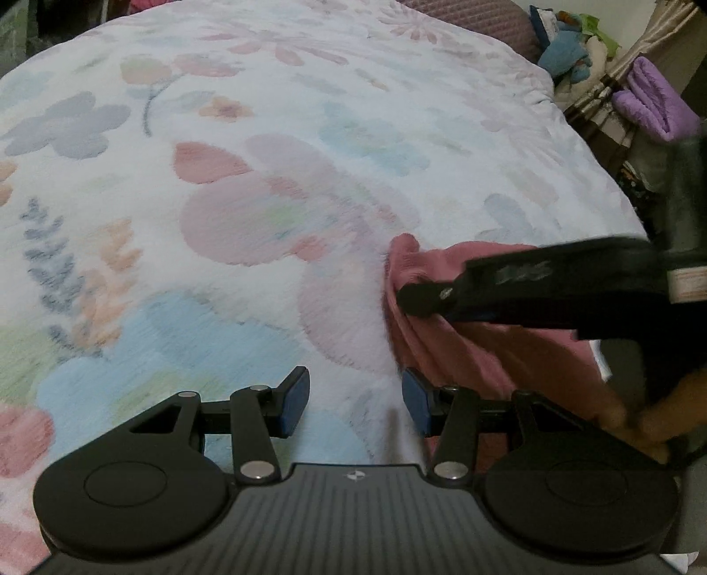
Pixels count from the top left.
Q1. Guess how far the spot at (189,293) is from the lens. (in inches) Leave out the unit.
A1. 7.3

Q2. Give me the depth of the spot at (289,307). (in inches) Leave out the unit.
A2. 8.0

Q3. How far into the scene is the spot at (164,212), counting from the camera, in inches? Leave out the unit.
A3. 8.3

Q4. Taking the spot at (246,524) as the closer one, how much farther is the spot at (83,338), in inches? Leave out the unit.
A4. 3.9

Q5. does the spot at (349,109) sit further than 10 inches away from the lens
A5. Yes

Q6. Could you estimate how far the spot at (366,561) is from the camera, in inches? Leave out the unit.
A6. 1.5

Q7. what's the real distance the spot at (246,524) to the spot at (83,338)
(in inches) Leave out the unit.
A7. 6.8

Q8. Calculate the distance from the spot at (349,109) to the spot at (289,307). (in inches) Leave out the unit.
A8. 13.8

